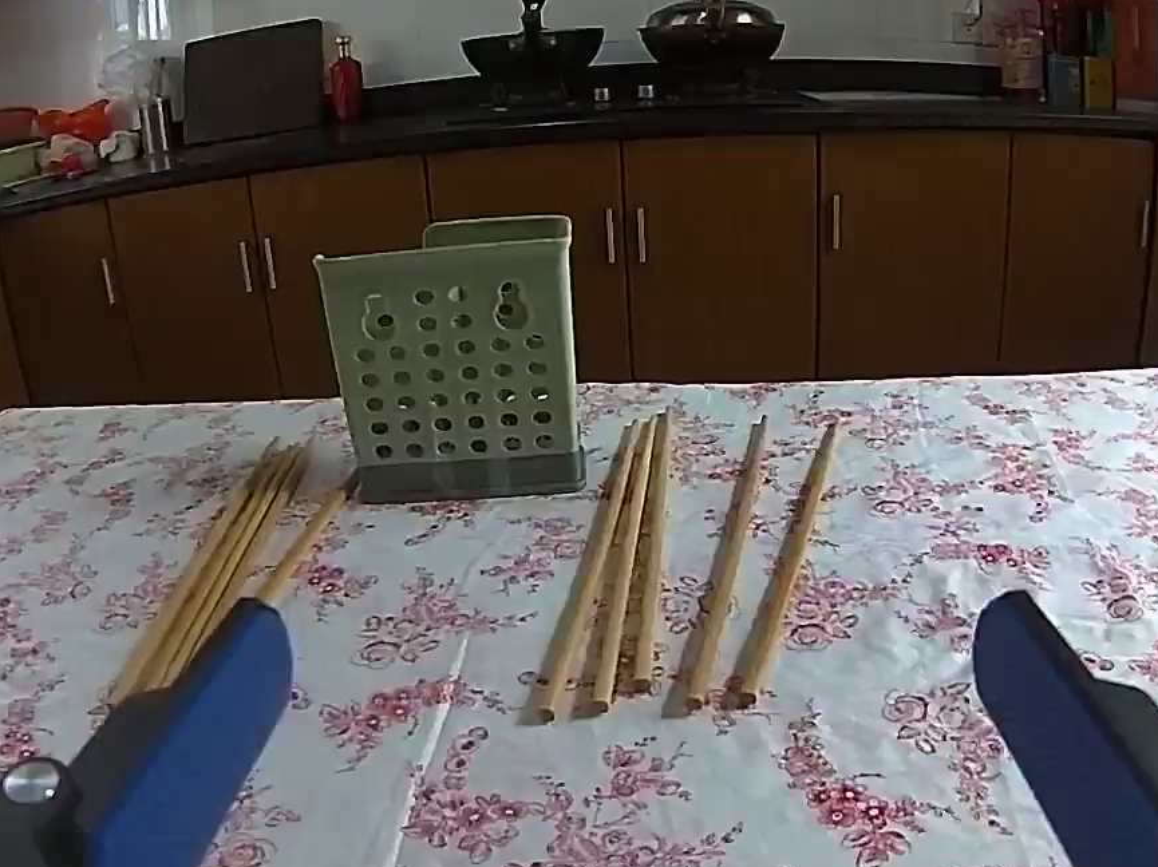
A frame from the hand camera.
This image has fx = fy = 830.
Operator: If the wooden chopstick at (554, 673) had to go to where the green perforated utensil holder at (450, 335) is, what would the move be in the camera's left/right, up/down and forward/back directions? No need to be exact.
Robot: Left 6 cm, up 14 cm, forward 10 cm
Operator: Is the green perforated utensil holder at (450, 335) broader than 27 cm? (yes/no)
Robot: No
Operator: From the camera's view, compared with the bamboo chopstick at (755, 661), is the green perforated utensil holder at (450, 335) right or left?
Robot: Left
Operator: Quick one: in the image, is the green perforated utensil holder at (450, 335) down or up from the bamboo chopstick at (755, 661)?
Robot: Up
